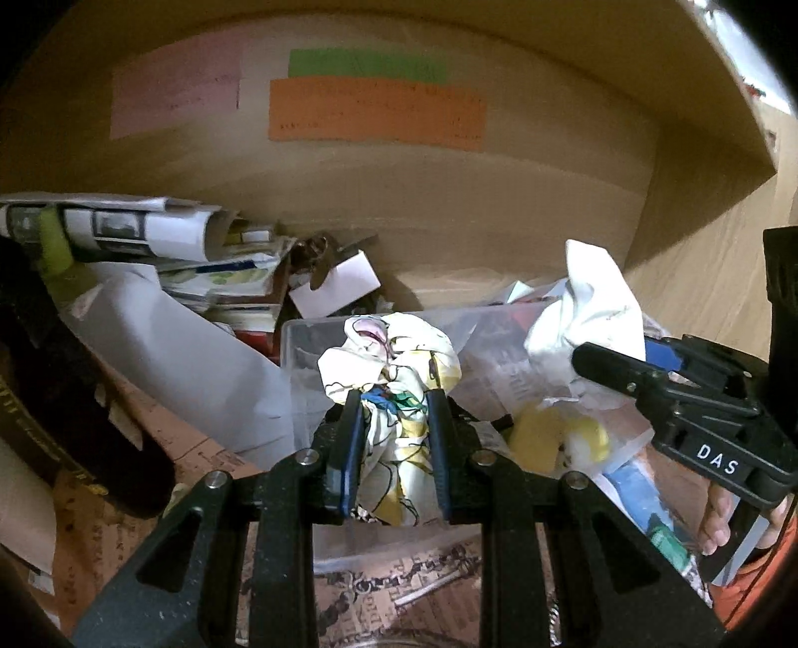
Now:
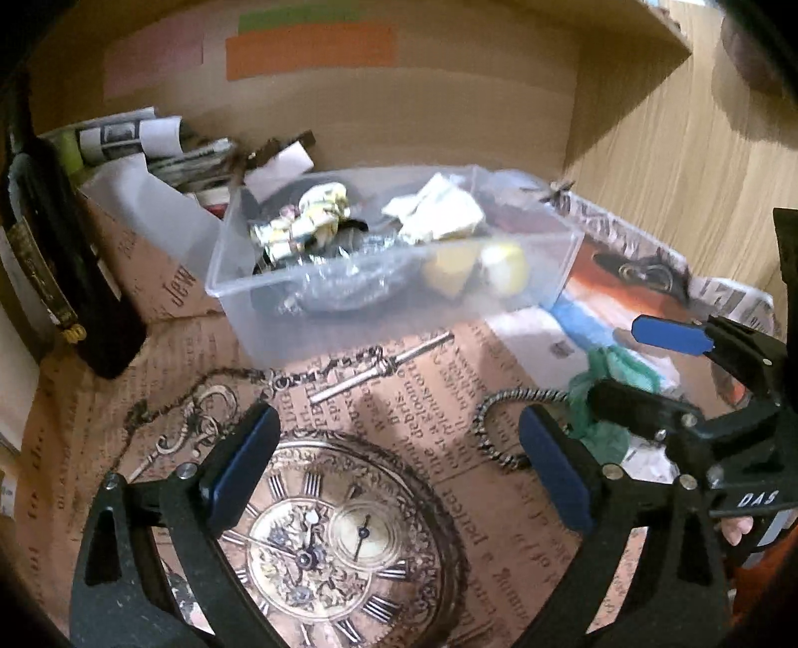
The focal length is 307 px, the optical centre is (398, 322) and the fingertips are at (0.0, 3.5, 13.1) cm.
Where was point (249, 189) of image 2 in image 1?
[305, 322]
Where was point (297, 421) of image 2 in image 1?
[382, 622]
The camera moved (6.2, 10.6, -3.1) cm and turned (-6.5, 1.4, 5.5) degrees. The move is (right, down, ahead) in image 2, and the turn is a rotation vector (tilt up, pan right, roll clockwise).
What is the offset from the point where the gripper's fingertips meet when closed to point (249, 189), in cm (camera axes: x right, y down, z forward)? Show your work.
Same point in image 1: (305, 322)
Lens distortion: too large to triangulate
Depth by eye ≈ 23.8 cm
Right of the camera ≈ -13.6 cm
Down from the camera ≈ -12.1 cm
From the fingertips = (right, down, depth) − fingertips = (-13.6, -12.1, 23.8) − (0.0, 3.5, 13.1) = (-13.6, -15.6, 10.7) cm
Would the fingertips close on that exact spot? no
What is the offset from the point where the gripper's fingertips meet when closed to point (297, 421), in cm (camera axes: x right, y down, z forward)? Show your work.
Same point in image 1: (382, 622)
Lens distortion: too large to triangulate
Depth by eye ≈ 16.3 cm
Right of the camera ≈ -5.8 cm
Down from the camera ≈ 5.7 cm
From the fingertips = (right, down, depth) − fingertips = (-5.8, 5.7, 16.3) − (0.0, 3.5, 13.1) = (-5.8, 2.2, 3.2) cm
Would the fingertips close on that exact spot? no
